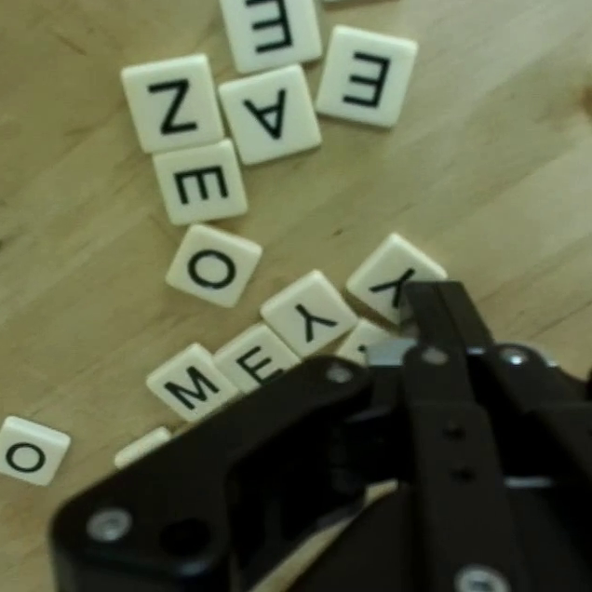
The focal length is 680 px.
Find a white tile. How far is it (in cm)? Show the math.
Location: (370, 58)
Opposite edges: (355, 120), (377, 33)
Size in pixels = sqrt((377 - 355)**2 + (120 - 33)**2) = 90 px
Real size ~ 1.9 cm
Distance = focal length * real size / size in pixels = 680 * 1.9 / 90 = 14.4 cm
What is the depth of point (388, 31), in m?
0.15
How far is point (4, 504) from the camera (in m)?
0.21
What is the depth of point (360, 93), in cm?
14.8
